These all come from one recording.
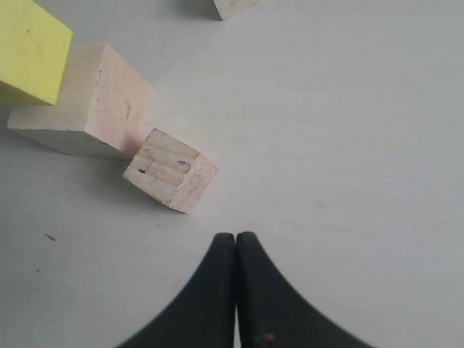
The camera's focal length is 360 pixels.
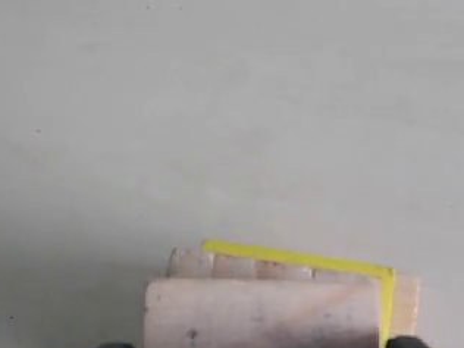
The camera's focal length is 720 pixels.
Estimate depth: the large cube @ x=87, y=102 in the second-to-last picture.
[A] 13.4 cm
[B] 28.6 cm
B

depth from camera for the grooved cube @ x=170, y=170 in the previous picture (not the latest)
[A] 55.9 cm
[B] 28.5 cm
B

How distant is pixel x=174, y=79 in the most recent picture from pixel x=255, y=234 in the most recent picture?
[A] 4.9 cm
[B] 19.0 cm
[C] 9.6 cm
C

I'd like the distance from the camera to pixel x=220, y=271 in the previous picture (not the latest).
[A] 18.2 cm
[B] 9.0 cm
B

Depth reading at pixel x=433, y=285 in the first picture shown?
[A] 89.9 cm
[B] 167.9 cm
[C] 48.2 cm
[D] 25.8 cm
D

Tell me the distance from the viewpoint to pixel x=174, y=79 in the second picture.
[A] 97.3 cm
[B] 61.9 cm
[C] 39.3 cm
C

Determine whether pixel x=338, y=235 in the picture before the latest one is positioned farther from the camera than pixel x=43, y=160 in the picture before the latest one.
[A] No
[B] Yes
A

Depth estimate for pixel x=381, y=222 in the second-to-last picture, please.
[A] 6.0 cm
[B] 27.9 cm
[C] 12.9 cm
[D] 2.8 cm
B

